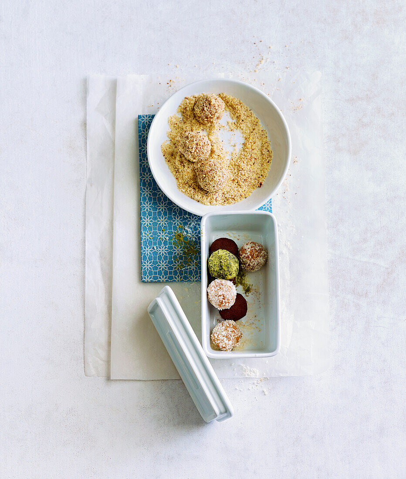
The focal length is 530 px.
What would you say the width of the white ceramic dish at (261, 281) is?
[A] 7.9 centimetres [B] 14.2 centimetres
A
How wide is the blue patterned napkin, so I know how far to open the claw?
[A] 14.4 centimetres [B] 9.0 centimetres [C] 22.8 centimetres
A
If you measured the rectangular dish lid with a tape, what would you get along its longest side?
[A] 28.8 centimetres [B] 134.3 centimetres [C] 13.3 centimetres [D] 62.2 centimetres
C
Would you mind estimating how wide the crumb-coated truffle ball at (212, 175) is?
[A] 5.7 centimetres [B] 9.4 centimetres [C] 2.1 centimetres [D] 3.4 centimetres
D
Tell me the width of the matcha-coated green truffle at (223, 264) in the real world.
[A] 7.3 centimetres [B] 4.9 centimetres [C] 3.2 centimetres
C
